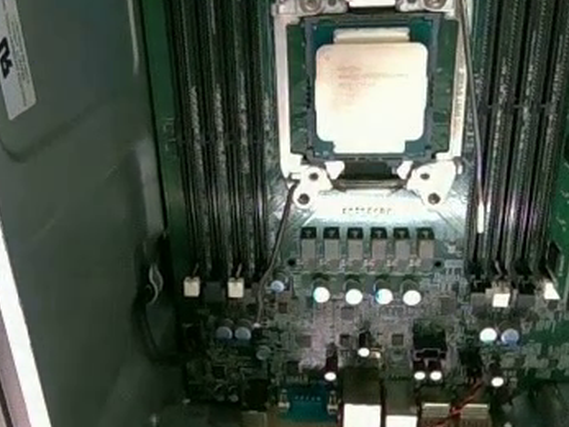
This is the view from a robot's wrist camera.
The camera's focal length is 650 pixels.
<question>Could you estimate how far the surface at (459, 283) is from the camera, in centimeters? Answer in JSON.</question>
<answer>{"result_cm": 29.8}</answer>
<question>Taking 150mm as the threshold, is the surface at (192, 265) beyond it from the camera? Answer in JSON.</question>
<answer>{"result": true}</answer>
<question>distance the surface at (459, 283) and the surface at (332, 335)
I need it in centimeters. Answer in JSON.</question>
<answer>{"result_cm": 6.5}</answer>
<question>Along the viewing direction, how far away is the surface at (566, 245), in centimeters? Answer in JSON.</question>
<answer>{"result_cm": 25.9}</answer>
